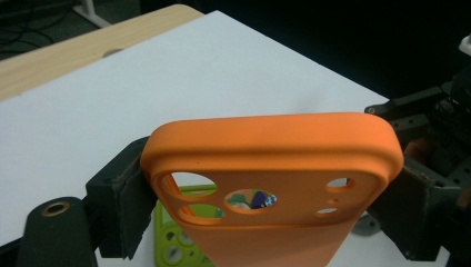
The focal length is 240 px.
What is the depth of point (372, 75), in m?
0.713
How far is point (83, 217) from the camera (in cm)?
6.1
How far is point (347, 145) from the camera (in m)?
0.059
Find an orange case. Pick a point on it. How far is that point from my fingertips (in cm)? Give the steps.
Where the fingertips would meet: at (256, 149), depth ≈ 11.4 cm
Orange case: at (283, 154), depth ≈ 6.1 cm
Forward = object depth − fingertip depth = 6.1 − 11.4 = -5.3 cm
Right of the fingertips ≈ 0.3 cm
Down from the fingertips ≈ -0.2 cm
Straight-line distance = √(forward² + right² + down²) = √((-5.3)² + 0.3² + (-0.2)²) = 5.3 cm
